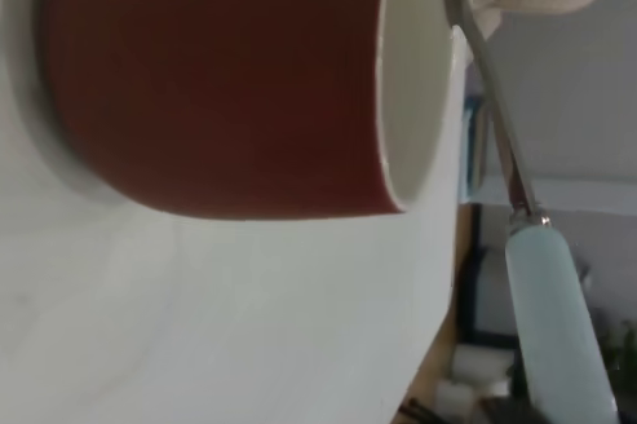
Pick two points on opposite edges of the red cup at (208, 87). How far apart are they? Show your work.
Real size: about 10.6 cm
Opposite edges: (48, 87), (446, 87)
Size in the image = 446 - 48 = 398 px
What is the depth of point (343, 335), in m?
0.463
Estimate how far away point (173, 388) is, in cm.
28.6
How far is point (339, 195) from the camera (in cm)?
17.9
